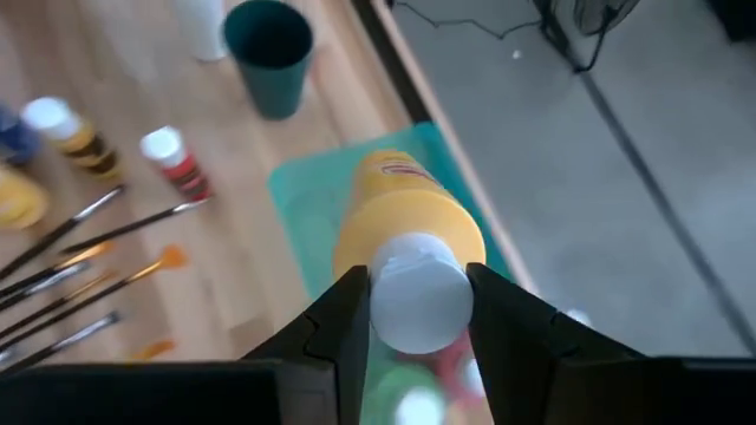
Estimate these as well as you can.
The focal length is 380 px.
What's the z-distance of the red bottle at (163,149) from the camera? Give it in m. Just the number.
0.303
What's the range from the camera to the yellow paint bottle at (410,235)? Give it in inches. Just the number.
4.2
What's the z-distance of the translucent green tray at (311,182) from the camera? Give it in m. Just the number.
0.423
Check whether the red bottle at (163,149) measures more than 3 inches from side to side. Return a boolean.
false
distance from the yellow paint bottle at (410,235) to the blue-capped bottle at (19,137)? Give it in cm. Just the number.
42.9
